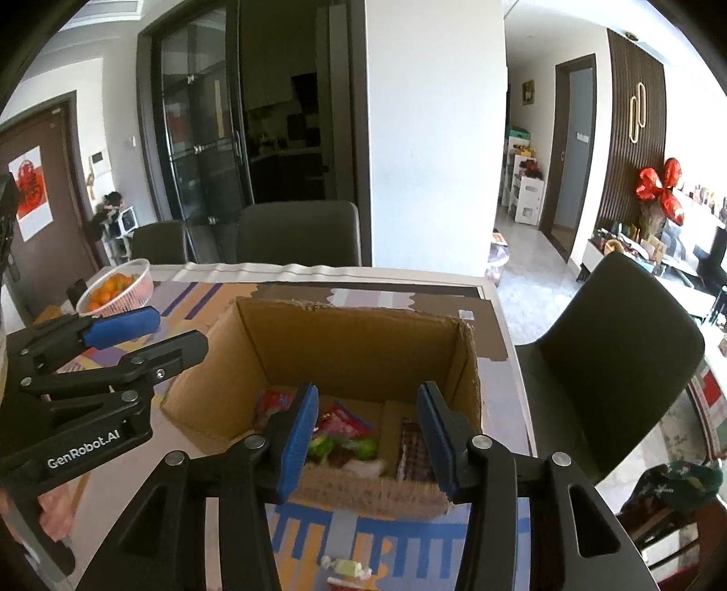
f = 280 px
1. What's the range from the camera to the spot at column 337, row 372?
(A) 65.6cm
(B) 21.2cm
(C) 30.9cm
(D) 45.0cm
C
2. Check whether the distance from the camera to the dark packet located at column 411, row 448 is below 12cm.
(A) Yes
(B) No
B
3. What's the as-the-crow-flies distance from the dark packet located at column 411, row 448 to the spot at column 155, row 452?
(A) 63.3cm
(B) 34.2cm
B
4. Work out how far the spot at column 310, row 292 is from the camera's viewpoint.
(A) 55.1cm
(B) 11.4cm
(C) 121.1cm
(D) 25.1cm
A
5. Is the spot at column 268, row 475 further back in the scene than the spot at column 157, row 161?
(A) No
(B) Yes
A
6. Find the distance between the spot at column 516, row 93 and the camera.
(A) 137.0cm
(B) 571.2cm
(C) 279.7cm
C
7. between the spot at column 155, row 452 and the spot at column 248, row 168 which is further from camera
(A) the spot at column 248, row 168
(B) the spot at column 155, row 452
A
